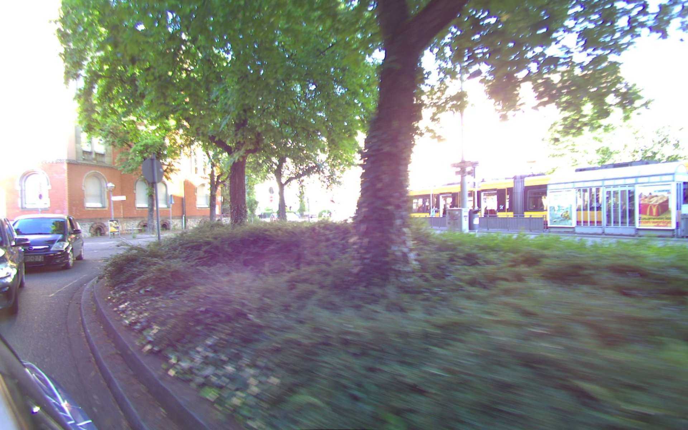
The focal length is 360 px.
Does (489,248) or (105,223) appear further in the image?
(105,223)

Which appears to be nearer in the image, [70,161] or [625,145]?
[70,161]

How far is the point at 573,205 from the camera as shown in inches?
696

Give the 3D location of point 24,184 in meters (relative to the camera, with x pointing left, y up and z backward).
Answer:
(21.48, 1.97, -24.48)

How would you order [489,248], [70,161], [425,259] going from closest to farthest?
[425,259]
[489,248]
[70,161]

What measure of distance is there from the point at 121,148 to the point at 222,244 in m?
21.9

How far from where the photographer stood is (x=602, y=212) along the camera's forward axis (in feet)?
60.7

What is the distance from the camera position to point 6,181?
79.3 ft

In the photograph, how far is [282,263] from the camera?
6.14m

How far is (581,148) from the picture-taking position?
1383 inches

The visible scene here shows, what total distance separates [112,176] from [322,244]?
2759 centimetres

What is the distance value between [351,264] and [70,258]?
9193 mm

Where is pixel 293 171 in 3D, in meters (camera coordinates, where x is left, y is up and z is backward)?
(2.90, 2.60, -22.77)

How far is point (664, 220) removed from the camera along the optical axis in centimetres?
1461

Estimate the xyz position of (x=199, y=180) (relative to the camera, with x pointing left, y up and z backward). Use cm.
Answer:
(1414, 329, -3632)

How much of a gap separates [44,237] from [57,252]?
0.60 metres

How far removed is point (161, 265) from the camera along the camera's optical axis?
5343mm

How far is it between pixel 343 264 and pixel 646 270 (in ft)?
13.4

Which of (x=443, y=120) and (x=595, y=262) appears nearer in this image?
(x=595, y=262)

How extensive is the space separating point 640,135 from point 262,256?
1465 inches

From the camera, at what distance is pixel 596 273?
3.68m

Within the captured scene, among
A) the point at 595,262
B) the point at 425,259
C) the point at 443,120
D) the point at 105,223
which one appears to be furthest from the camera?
the point at 105,223

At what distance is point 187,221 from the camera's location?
115ft
